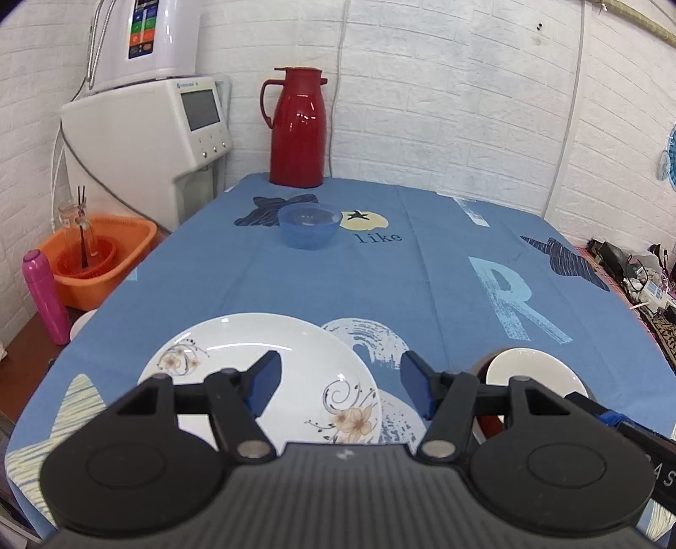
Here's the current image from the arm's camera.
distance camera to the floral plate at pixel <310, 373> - 255 millimeters.
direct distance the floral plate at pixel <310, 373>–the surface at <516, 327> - 279 millimeters.
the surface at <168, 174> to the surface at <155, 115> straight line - 143 millimeters.
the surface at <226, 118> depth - 737 millimeters.
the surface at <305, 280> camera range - 407 millimeters.
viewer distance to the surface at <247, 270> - 409 millimeters.
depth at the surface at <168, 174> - 598 millimeters.
